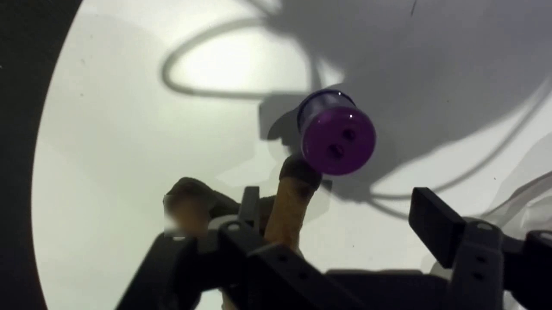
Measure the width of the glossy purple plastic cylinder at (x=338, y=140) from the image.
approx. 4.2 centimeters
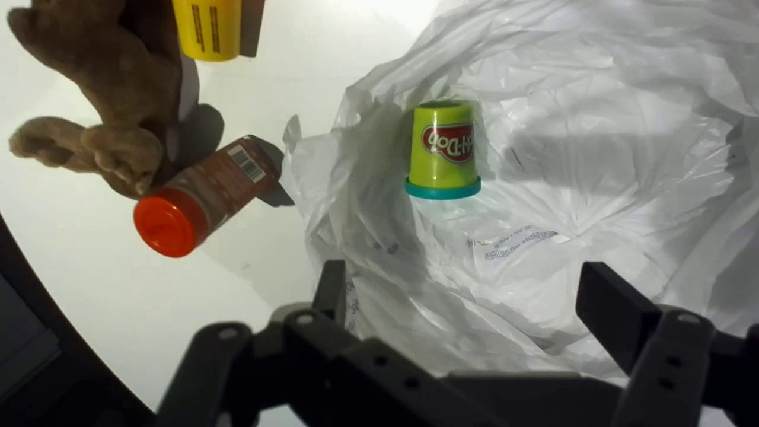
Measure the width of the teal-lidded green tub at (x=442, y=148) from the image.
approx. 3.9 centimeters
